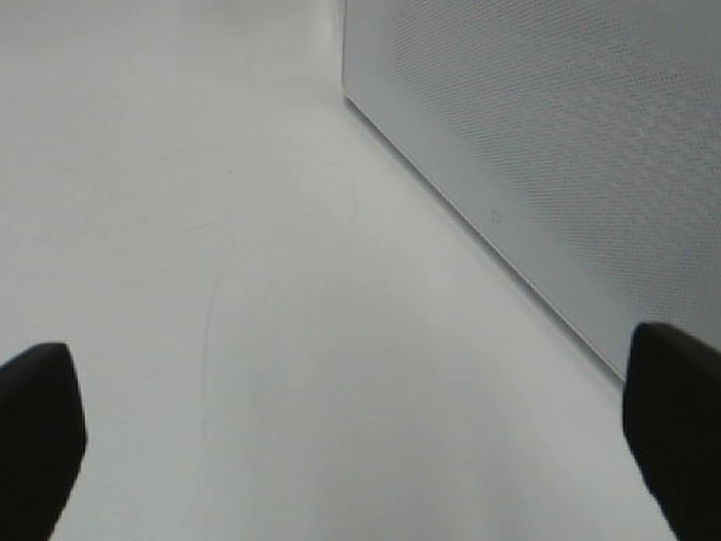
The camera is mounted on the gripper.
What's the camera depth reading for pixel 427,16?
a. 39.8 centimeters b. 139.8 centimeters c. 92.0 centimeters d. 60.5 centimeters
a.

quick check: pixel 656,445 or pixel 453,421 closer to cam?
a. pixel 453,421 b. pixel 656,445
b.

Checking: how far is pixel 674,509 from pixel 553,241?
a. 136.0 centimeters b. 63.3 centimeters c. 29.5 centimeters d. 13.7 centimeters
c.

Quick one: depth of pixel 502,126?
a. 8.7 centimeters b. 14.3 centimeters c. 23.5 centimeters d. 38.6 centimeters
d.

Farther one, pixel 553,241 or pixel 674,509?
a. pixel 553,241 b. pixel 674,509
a.

